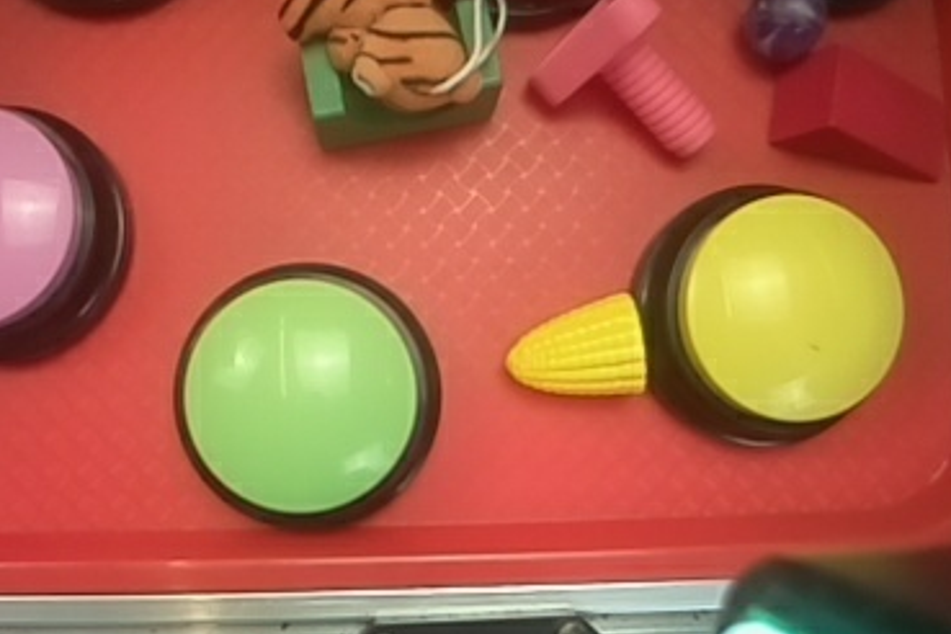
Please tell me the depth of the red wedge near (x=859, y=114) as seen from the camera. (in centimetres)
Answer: 28 centimetres
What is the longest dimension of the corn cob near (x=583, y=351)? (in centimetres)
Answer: 4 centimetres
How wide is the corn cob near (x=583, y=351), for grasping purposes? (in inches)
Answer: 1 inch
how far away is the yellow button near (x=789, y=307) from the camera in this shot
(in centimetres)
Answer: 26 centimetres
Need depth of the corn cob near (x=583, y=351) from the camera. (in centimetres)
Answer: 27 centimetres
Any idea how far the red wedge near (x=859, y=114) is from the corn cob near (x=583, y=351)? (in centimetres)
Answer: 13 centimetres
